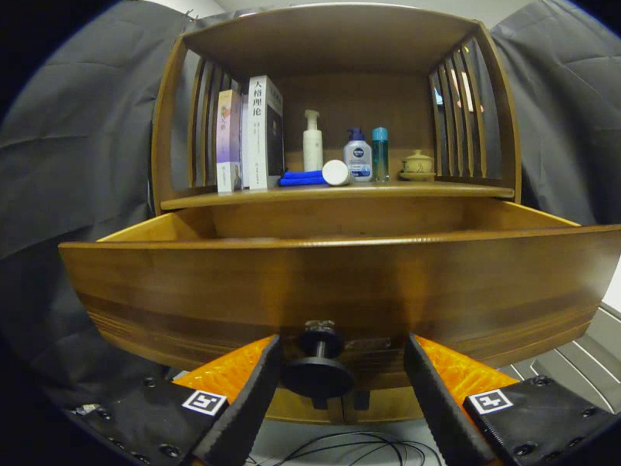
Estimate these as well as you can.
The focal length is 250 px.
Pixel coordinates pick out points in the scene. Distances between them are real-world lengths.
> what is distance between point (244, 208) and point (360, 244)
34.2 centimeters
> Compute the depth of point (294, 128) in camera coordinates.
62.6 centimeters
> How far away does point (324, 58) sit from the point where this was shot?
48.3 centimeters
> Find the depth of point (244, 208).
43.0 centimeters
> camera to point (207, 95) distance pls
44.1 centimeters
